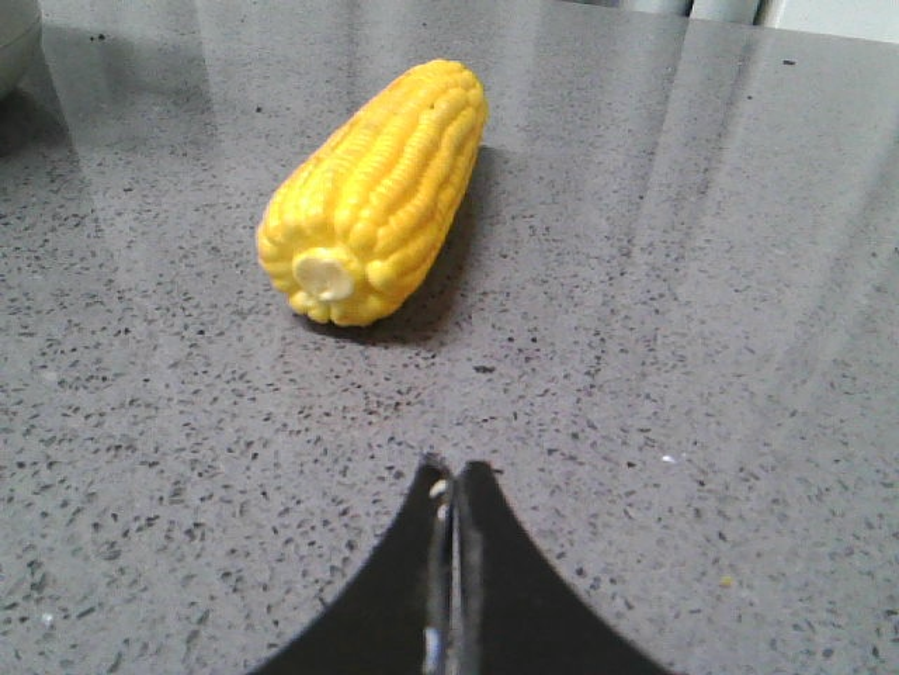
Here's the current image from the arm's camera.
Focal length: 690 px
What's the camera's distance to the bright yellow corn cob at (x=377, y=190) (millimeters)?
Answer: approximately 199mm
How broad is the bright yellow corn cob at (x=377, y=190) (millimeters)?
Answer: approximately 50mm
